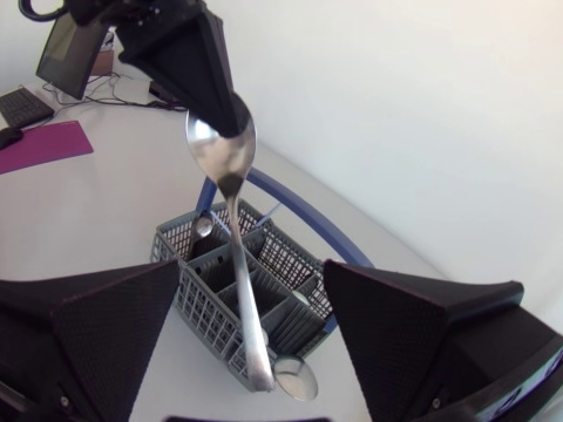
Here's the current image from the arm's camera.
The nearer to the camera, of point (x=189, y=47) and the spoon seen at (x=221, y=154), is point (x=189, y=47).
